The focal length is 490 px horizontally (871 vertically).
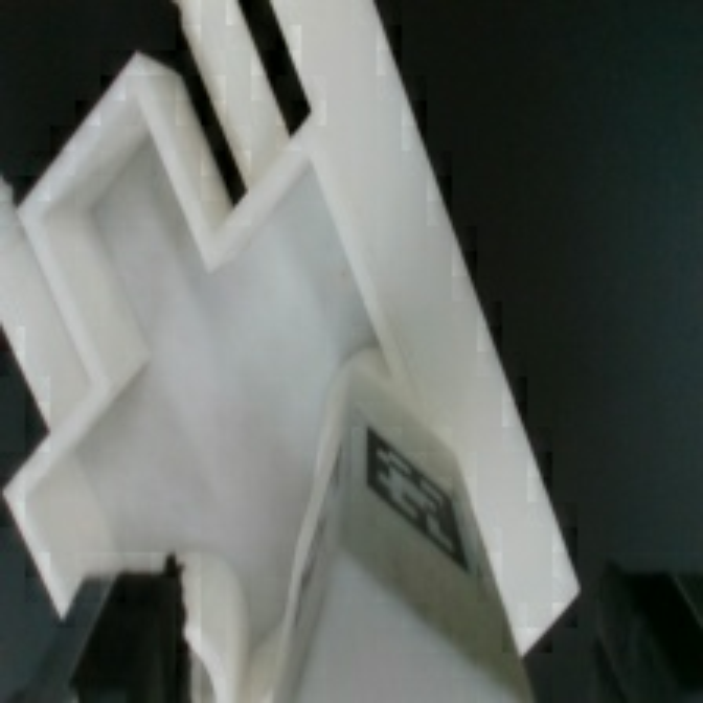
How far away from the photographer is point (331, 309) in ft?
0.510

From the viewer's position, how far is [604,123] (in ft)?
0.493

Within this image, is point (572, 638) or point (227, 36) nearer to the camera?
point (227, 36)

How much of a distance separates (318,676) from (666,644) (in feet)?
0.163

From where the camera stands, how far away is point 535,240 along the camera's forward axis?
0.154m

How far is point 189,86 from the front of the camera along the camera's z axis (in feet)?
0.491

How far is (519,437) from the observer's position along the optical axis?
5.13 inches

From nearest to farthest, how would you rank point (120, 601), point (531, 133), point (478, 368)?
point (120, 601), point (478, 368), point (531, 133)

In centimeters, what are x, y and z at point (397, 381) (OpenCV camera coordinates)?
(1.1, 0.5, 13.0)

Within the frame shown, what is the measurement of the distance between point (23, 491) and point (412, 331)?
10.9 cm

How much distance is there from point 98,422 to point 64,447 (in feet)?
0.074

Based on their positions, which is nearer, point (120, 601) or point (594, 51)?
point (120, 601)

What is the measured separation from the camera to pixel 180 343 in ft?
0.514

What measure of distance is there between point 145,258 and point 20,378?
47 mm

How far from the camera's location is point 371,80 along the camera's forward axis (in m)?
0.122

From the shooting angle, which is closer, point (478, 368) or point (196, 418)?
point (478, 368)

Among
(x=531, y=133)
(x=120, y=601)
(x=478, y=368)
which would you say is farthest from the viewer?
(x=531, y=133)

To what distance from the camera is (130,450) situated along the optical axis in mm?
160

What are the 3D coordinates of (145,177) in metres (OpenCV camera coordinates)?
(-0.064, -0.029, 0.151)

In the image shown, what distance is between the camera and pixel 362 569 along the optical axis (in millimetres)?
67

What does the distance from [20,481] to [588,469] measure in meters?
0.169

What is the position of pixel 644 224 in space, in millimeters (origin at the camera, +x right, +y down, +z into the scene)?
(89, -21, 154)

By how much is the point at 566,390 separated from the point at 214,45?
0.120 metres
